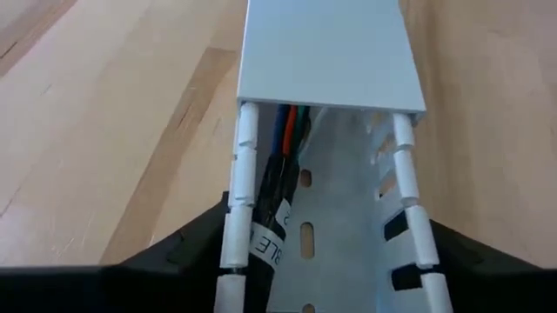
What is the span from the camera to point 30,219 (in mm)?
128

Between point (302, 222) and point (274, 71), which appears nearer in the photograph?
point (274, 71)

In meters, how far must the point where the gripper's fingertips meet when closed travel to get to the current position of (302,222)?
0.03

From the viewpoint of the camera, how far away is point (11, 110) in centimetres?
15.4

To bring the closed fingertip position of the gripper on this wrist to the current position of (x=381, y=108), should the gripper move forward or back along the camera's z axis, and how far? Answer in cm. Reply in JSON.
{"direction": "back", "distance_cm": 2.3}

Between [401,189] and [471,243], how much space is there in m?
0.02

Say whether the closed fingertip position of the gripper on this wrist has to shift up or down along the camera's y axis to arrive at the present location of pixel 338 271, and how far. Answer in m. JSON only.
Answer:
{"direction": "down", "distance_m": 0.031}

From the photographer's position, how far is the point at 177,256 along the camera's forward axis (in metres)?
0.06

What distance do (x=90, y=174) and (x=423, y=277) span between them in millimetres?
149

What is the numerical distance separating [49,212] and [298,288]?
120 millimetres

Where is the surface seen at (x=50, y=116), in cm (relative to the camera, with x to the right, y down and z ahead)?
(-12.7, -2.4, 15.3)

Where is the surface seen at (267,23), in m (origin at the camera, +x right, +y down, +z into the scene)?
(-0.005, -0.051, 0.106)

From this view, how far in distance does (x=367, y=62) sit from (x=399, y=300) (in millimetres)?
77

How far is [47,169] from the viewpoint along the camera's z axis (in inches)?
5.49

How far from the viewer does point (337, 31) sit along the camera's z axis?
0.11 metres

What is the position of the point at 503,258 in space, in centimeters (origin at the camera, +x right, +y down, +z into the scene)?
(4.8, 2.2, 6.1)

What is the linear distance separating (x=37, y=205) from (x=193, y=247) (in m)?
0.12

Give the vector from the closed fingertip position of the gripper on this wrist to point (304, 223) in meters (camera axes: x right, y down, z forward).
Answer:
(0.001, 0.011, 0.023)

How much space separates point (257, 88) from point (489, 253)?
0.07 metres

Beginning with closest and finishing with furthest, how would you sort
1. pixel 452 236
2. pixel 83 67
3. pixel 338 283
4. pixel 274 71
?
1. pixel 452 236
2. pixel 274 71
3. pixel 338 283
4. pixel 83 67

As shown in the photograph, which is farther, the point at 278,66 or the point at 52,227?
the point at 52,227

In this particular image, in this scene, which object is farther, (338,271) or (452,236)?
(338,271)

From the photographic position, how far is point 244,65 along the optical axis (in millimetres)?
93

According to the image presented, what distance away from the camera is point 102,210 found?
0.430 ft

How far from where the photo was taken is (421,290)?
0.07 meters

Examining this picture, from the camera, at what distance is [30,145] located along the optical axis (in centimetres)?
14.5

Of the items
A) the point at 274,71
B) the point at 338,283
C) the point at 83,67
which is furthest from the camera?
the point at 83,67
